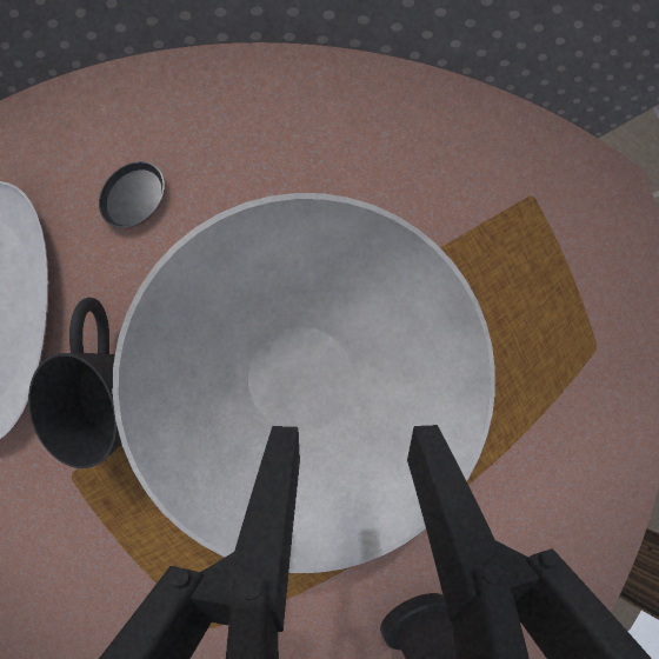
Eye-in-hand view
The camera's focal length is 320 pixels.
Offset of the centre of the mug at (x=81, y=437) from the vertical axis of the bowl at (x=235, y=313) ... 16.0 cm
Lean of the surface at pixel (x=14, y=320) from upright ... 90°
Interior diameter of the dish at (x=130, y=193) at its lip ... 6.2 cm
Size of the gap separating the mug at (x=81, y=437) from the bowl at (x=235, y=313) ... 1.8 cm
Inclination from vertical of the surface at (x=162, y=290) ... 19°
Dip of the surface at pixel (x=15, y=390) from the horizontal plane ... 20°
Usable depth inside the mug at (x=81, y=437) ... 6.6 cm
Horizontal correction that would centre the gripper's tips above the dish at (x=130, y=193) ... 22.3 cm
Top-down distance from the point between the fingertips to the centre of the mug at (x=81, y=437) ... 16.3 cm
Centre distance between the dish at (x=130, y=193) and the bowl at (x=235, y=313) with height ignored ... 21.6 cm
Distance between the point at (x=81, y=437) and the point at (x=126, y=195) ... 20.5 cm
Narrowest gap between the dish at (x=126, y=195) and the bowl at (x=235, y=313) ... 10.2 cm
